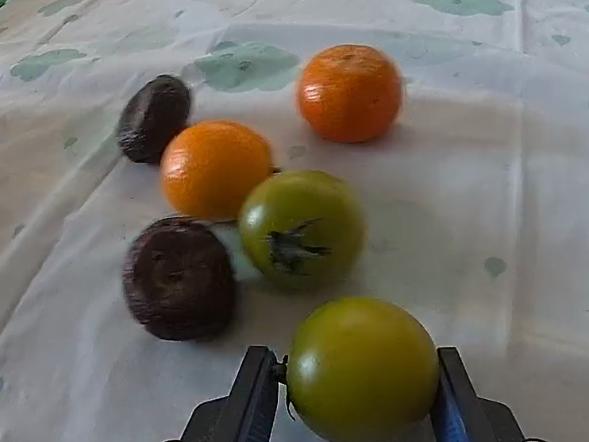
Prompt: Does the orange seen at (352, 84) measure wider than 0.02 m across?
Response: yes

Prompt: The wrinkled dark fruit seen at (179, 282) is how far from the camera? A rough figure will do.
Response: The wrinkled dark fruit seen at (179, 282) appears at a camera distance of 13 cm.

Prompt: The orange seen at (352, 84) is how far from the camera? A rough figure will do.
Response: The orange seen at (352, 84) appears at a camera distance of 17 cm.

